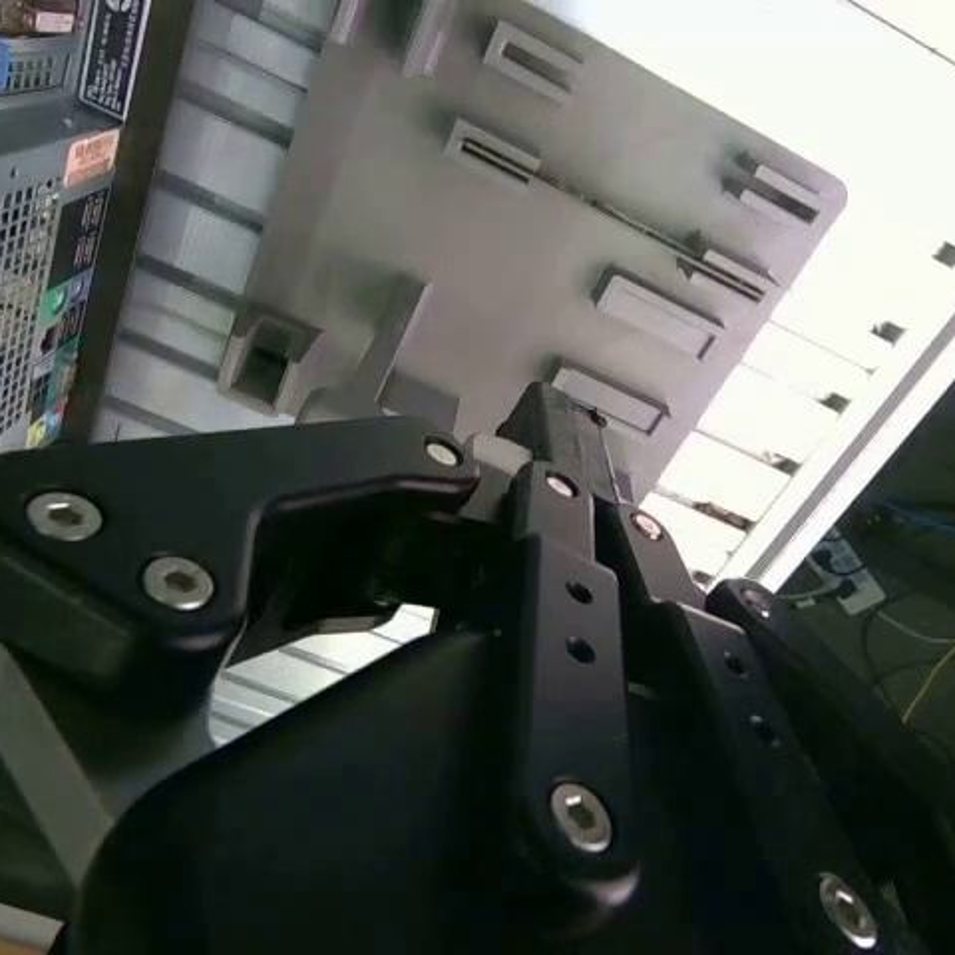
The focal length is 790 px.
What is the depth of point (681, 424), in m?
0.38
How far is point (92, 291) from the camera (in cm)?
34.3
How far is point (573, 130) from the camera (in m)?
0.31
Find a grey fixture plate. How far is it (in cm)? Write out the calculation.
Position in the image: (375, 207)
Endpoints: (292, 142), (720, 383)
Span in pixels = sqrt((720 - 292)**2 + (383 - 142)**2) = 491 px
Real span ~ 21.4 cm
Distance = focal length * real span / span in pixels = 790 * 21.4 / 491 = 34.4 cm
